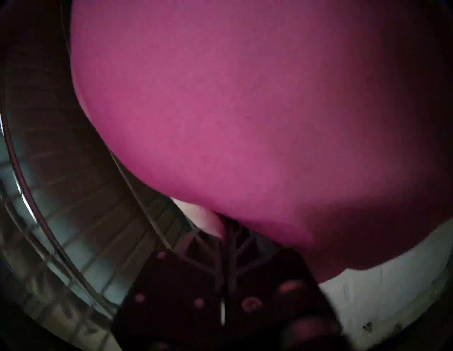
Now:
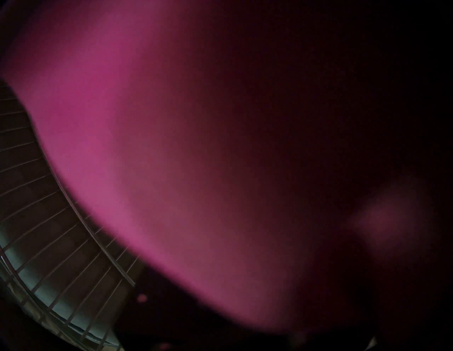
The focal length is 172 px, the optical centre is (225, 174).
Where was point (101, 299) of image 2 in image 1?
[133, 238]
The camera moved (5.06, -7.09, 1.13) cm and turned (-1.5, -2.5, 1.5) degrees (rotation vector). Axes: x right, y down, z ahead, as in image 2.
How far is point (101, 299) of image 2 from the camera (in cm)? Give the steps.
Same point in image 1: (133, 238)
Lens distortion: too large to triangulate
Depth by eye ~ 14.3 cm
